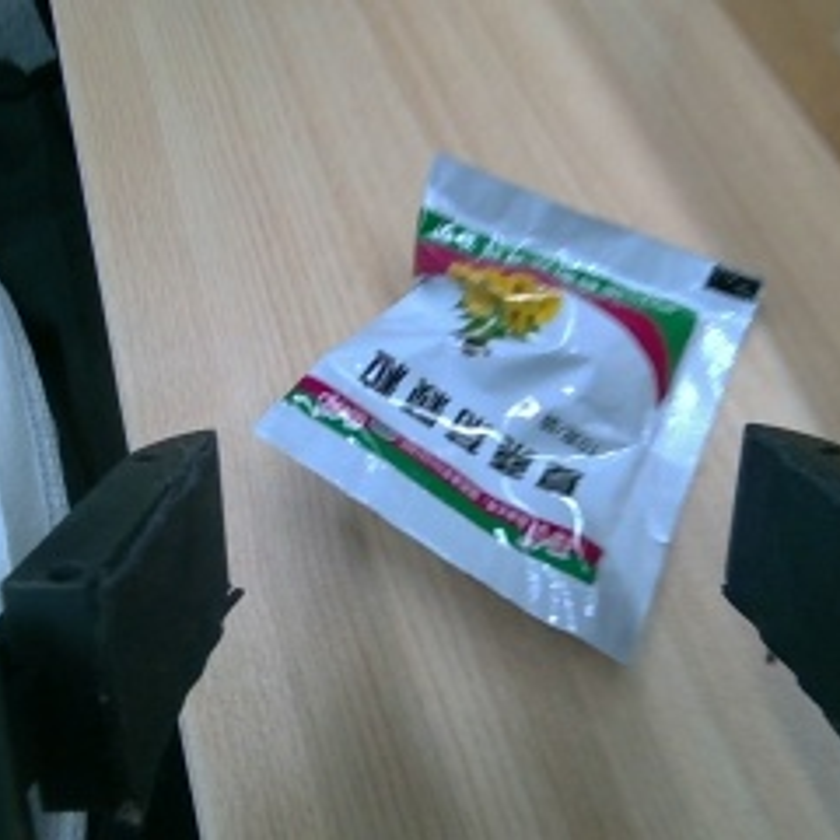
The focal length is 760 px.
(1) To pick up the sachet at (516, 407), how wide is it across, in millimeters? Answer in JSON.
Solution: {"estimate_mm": 66}
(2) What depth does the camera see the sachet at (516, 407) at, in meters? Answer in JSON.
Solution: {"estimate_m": 0.14}
